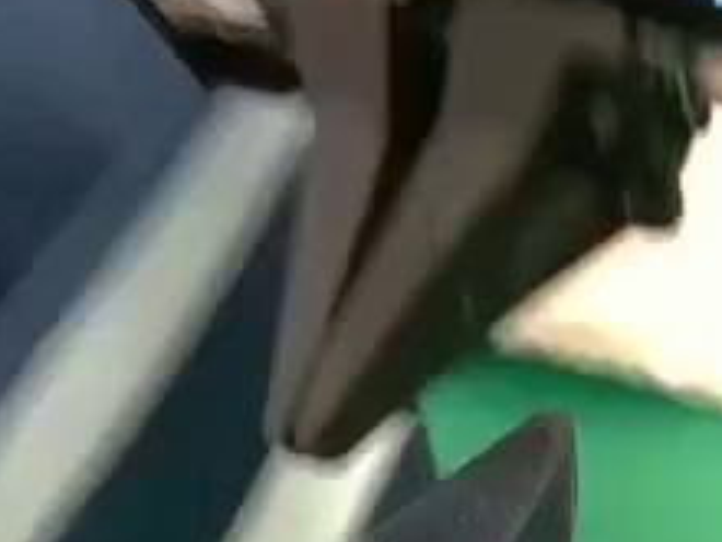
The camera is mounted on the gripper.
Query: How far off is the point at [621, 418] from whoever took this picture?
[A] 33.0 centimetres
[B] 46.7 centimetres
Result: B
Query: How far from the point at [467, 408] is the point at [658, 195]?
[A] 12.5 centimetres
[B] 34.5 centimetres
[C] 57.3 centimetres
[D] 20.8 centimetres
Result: B
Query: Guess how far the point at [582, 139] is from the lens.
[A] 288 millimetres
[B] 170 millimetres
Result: B
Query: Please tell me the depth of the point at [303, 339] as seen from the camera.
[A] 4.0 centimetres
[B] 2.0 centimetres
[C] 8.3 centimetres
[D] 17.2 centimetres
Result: D
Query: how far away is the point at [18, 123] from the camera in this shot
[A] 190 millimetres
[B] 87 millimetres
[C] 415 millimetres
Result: C
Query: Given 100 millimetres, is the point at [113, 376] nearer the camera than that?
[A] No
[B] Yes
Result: A
